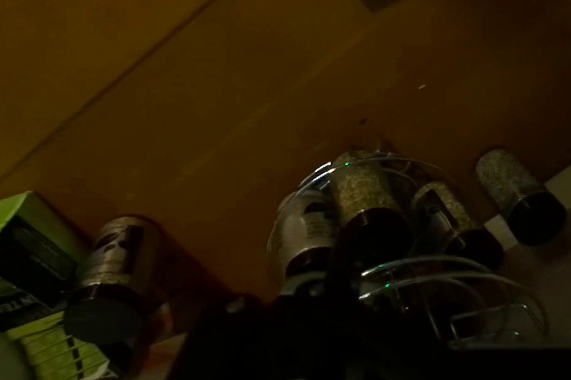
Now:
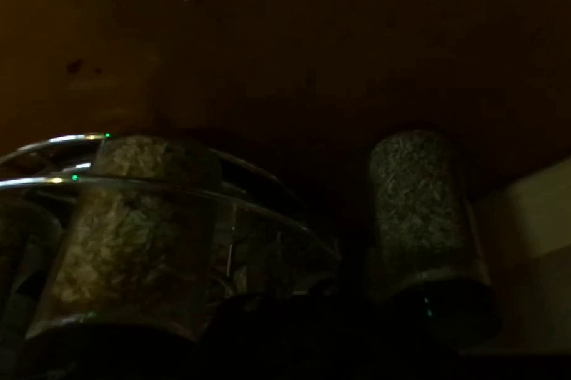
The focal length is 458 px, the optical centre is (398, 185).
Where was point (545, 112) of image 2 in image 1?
[557, 137]
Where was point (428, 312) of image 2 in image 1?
[533, 210]
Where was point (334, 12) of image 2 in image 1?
[471, 91]
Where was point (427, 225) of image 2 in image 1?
[521, 179]
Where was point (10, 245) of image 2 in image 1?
[326, 206]
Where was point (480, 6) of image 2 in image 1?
[528, 86]
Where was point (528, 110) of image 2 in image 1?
[549, 136]
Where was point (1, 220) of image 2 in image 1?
[320, 195]
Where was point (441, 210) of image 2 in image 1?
[525, 174]
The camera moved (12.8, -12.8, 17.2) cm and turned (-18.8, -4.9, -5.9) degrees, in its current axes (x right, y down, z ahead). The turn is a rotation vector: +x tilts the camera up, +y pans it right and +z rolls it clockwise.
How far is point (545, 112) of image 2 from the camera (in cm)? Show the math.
Same point in image 1: (557, 137)
Lens distortion: small
Corrected for the turn = (557, 137) rotated by (18.8, 4.9, 5.9) degrees = (633, -9)
Disparity in y = -9 - 112 = -121 px
Pixels from centre = -9 - 185 = -194 px
Depth = (focal length * move down - pixels from centre * move ahead) / disparity = (458 * (-12.8) - (-194) * 17.2) / (-121) = (-5862.4 - (-3336.8)) / (-121) = -2525.6 / (-121) = 20.9 cm
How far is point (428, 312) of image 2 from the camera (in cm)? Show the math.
Same point in image 1: (533, 210)
Lens distortion: small
Corrected for the turn = (533, 210) rotated by (18.8, 4.9, 5.9) degrees = (587, 72)
Disparity in y = 72 - 312 = -240 px
Pixels from centre = 72 - 185 = -113 px
Depth = (focal length * move down - pixels from centre * move ahead) / disparity = (458 * (-12.8) - (-113) * 17.2) / (-240) = (-5862.4 - (-1943.6)) / (-240) = -3918.8 / (-240) = 16.3 cm
